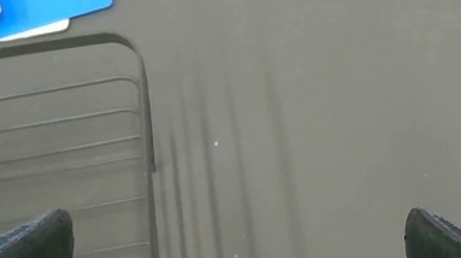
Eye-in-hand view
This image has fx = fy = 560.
Q1. What's the approach distance from the fingertips to the dish rack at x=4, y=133 (centimetres)? Answer in JSON.
A1. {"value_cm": 19.5}

Q2. Lateral offset direction of the dish rack relative to the TCP: left or right? Answer in JSON.
A2. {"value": "left"}

